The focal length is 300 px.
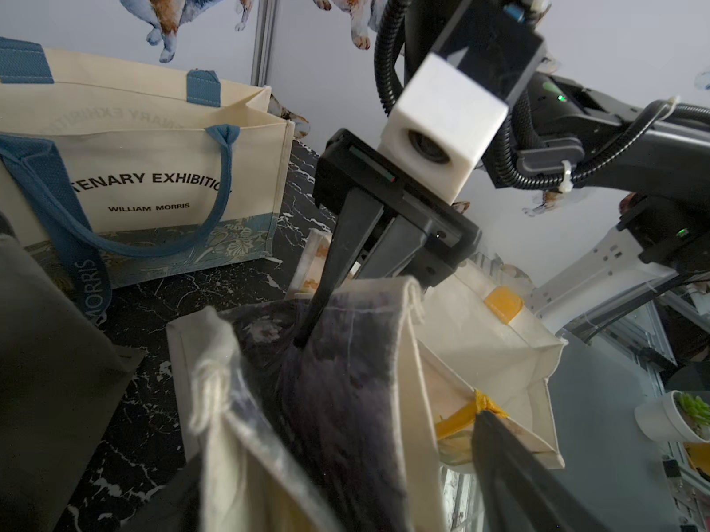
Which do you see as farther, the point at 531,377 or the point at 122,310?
the point at 122,310

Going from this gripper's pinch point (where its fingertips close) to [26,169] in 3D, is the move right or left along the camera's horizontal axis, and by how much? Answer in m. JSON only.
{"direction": "left", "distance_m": 0.275}

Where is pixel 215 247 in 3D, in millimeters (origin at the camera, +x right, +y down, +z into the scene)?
(-213, -27, 469)

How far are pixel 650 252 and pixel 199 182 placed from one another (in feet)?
1.789

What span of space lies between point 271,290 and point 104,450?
0.270 meters

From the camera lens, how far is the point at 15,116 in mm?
306

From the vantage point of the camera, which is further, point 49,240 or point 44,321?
point 49,240

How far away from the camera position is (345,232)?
153 mm

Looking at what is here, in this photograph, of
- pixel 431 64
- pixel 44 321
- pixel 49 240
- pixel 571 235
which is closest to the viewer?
pixel 431 64

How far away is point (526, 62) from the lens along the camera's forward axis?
0.086m

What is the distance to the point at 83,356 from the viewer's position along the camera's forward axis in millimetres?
271

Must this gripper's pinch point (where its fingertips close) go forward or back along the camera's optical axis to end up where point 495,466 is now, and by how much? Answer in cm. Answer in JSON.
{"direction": "back", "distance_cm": 2.2}

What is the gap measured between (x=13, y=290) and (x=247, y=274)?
35.0 centimetres

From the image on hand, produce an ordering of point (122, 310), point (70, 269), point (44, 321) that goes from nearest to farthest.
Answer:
point (44, 321) → point (70, 269) → point (122, 310)

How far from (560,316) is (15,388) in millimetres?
604

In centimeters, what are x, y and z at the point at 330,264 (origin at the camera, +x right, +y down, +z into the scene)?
(-1.2, -0.1, 15.0)

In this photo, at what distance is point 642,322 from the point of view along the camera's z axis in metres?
0.897

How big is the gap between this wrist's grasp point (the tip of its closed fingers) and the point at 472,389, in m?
0.223

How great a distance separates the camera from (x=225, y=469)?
66mm

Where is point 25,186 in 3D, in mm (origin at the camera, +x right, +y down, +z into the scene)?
(-283, -64, 266)

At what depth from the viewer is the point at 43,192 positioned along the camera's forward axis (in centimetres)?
27.3

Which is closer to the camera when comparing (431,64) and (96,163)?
(431,64)

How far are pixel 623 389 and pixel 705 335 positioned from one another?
2.407ft

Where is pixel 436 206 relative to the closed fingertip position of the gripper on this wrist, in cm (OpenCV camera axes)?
(4.3, -8.1, 7.2)

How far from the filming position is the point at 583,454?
0.569 meters

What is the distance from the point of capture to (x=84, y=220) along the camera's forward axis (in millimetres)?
332

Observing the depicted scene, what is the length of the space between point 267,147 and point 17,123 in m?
0.239
